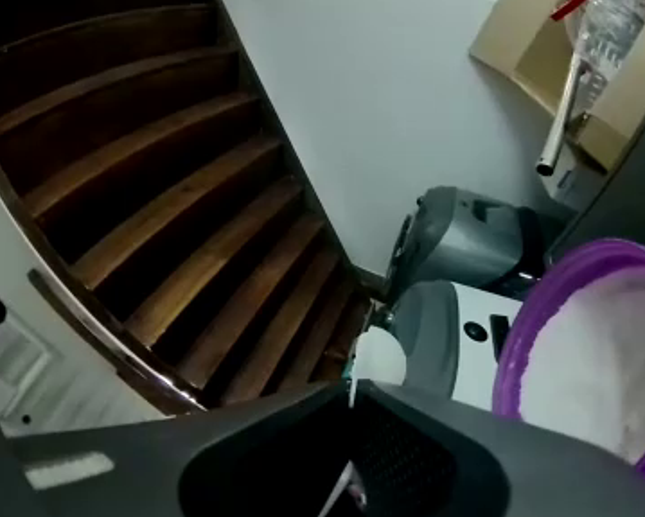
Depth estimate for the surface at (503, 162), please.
1.09 metres
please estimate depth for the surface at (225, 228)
1.27 metres
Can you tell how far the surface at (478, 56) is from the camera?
0.83 metres
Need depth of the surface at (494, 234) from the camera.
0.87 metres
